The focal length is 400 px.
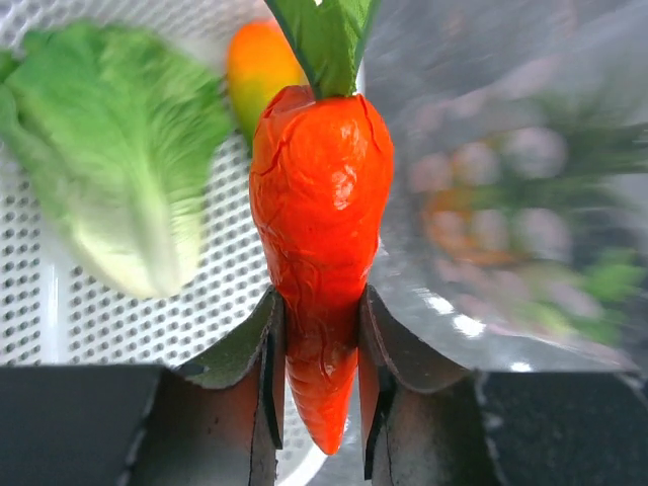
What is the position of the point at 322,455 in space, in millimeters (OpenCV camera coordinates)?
(-5, 143, 268)

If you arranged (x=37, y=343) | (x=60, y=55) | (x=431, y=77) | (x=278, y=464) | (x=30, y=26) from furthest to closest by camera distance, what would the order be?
(x=431, y=77)
(x=37, y=343)
(x=30, y=26)
(x=60, y=55)
(x=278, y=464)

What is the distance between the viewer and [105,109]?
0.725 feet

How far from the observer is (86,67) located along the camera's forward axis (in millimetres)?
218

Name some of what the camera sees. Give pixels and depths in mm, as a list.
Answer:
- red chili (319, 213): 100 mm

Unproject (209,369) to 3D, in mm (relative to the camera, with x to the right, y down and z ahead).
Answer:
(-23, 23, 74)

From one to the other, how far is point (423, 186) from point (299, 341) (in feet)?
0.84

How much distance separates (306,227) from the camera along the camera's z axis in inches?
4.06

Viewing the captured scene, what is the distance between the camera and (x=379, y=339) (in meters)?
0.09

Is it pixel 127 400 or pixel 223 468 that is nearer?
pixel 127 400

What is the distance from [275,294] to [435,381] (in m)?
0.07

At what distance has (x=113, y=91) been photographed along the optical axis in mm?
219

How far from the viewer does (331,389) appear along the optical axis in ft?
0.47

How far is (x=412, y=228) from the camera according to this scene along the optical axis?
0.36 metres

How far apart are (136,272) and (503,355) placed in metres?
0.33

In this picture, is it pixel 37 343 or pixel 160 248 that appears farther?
pixel 37 343

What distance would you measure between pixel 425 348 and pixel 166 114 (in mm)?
212

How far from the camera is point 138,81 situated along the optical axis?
221 millimetres
